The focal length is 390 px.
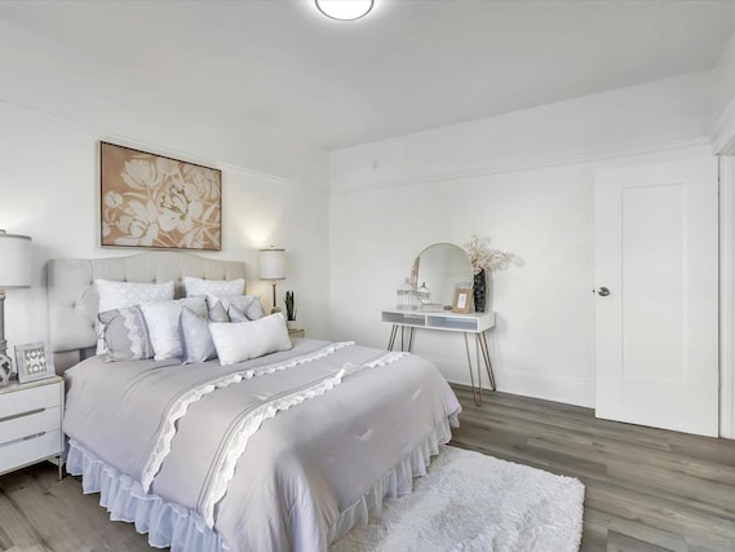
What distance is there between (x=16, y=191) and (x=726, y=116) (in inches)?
178

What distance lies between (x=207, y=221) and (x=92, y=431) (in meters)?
1.97

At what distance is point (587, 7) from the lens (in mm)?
2294

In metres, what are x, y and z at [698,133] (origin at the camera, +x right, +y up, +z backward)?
(2.55, 1.10, -3.07)

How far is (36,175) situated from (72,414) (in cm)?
155

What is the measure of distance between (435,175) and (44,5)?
3.33 m

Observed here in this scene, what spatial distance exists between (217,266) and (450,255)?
90.4 inches

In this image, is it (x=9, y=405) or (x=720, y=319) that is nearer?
(x=9, y=405)

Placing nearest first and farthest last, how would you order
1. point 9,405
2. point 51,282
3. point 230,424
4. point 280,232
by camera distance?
point 230,424 → point 9,405 → point 51,282 → point 280,232

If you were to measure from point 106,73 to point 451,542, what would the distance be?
3658 mm

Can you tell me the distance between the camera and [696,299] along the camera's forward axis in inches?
117

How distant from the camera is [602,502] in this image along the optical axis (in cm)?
207

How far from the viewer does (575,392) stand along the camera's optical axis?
3.54 metres

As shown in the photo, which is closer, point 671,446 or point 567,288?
point 671,446

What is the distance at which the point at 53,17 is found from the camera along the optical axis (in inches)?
90.6

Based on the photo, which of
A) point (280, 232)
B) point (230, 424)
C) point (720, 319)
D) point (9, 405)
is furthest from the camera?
point (280, 232)

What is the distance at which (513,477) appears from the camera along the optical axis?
7.37 feet

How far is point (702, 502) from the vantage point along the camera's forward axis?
2076 mm

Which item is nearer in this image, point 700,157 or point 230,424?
point 230,424

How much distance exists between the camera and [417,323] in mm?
3833

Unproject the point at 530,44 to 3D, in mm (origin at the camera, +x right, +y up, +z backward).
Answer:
(1095, 1562, -2652)

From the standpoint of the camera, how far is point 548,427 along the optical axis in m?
3.03

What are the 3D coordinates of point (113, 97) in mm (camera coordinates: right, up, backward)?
(-1891, 1323, -2834)
